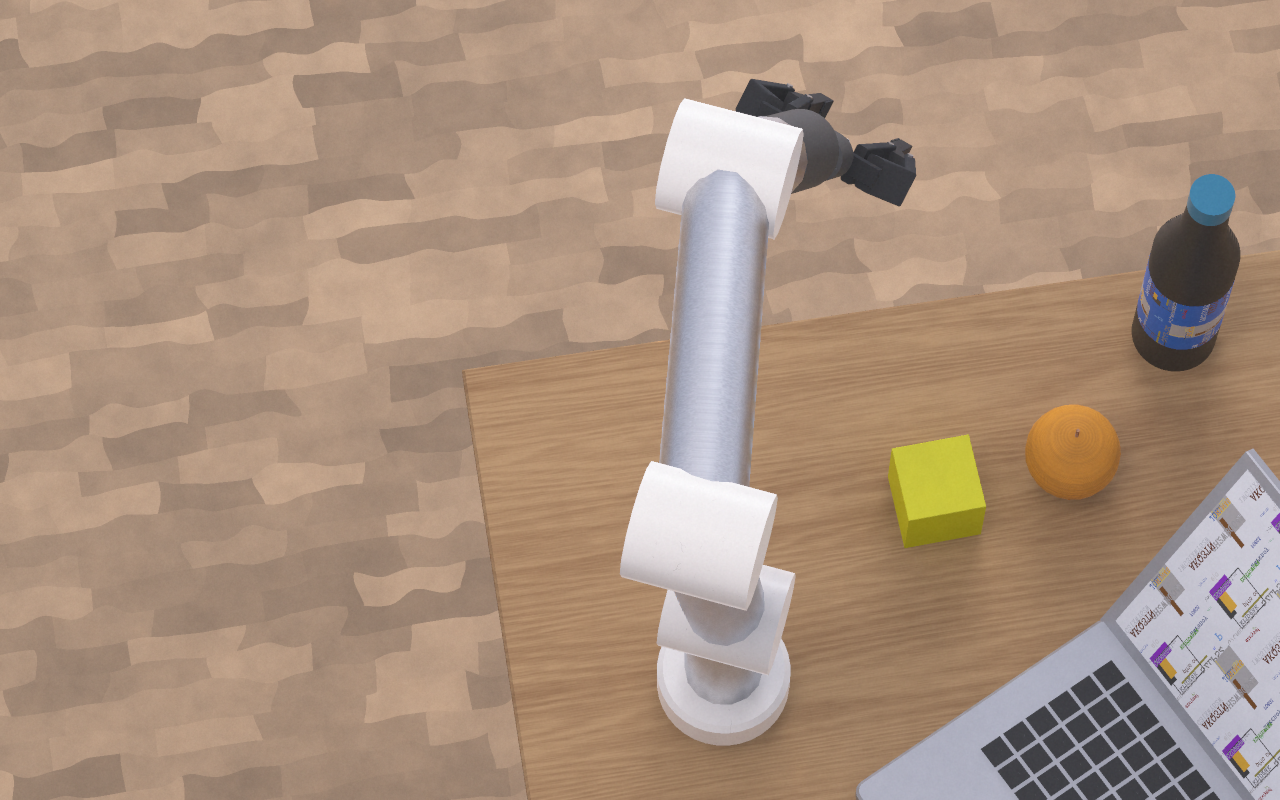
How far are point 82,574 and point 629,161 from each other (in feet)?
2.06

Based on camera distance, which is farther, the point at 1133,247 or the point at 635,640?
the point at 1133,247

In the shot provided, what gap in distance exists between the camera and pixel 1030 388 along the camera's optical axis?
3.04 m

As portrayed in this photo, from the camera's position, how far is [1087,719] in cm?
293.4

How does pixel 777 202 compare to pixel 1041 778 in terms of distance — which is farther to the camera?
pixel 1041 778

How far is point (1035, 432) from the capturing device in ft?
9.77

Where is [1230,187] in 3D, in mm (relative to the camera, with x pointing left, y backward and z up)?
(-389, -2844, 140)

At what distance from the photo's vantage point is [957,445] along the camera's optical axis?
2966 millimetres

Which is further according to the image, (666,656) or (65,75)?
(65,75)

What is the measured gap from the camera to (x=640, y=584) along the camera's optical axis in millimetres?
2986

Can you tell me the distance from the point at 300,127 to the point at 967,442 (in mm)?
1170

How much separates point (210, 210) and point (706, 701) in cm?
117.1

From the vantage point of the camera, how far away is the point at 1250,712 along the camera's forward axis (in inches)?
113.61

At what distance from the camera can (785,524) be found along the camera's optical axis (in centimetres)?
300.2

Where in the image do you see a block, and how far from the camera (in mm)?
[936,491], 2953 mm

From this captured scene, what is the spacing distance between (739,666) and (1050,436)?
30.7 centimetres

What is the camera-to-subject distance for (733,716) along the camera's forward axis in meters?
2.91

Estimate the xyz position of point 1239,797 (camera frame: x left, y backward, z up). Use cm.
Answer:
(-40.5, -291.3, -26.8)
